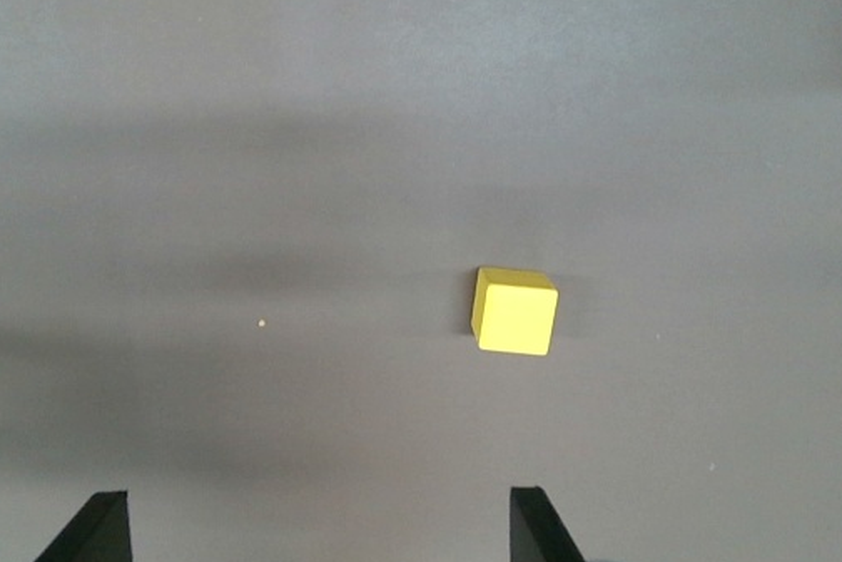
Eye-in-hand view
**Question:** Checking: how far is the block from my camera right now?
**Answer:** 45.6 cm

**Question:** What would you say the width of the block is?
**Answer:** 5.9 cm

